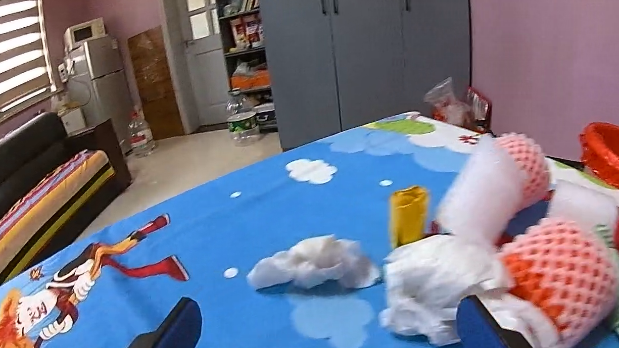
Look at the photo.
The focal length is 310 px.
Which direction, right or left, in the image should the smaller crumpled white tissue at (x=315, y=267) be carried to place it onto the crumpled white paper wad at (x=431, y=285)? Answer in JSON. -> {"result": "right"}
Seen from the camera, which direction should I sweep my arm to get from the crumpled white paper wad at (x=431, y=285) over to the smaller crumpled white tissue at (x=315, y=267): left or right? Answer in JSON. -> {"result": "left"}
